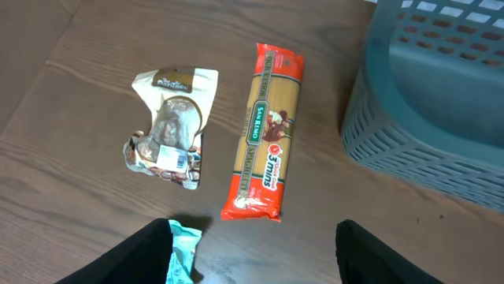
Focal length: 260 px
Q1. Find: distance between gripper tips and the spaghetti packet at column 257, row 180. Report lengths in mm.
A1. 318 millimetres

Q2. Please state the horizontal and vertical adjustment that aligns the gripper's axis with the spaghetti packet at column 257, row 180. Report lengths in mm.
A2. 7 millimetres right, 163 millimetres down

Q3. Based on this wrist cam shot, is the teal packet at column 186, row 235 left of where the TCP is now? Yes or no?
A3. yes

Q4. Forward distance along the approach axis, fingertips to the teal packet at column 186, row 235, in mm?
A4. 215 millimetres

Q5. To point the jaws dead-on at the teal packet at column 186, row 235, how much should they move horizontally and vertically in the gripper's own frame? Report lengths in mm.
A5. 102 millimetres left, 225 millimetres down

